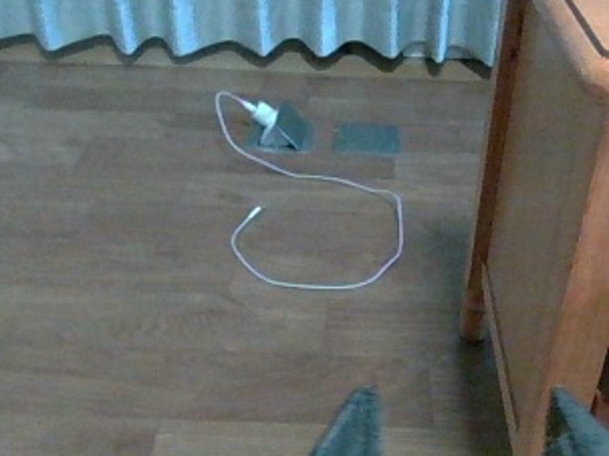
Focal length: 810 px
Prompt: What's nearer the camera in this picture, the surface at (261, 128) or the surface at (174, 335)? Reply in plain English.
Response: Looks like the surface at (174, 335).

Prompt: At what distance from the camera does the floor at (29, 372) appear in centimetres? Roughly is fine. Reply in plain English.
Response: It's about 96 cm away.

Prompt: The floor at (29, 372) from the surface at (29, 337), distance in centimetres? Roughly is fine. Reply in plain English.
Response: Somewhere around 6 cm.

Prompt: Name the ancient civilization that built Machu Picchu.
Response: The Inca civilization built Machu Picchu.

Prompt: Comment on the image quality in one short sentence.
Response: The image is somewhat soft and grainy, with fairly dim lighting.

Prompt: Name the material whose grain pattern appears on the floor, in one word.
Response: Wood

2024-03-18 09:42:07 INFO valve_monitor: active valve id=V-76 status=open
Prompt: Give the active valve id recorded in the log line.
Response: The valve id is V-76.

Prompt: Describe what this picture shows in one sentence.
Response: A white charging cable lies on a wood-look floor, plugged into a pop-up floor outlet near a light blue curtain, with a wooden piece of furniture on the right and dark, blurry gripper tips at the bottom edge.

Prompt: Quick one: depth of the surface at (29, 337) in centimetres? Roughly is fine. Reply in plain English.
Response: Estimated at 101 cm.

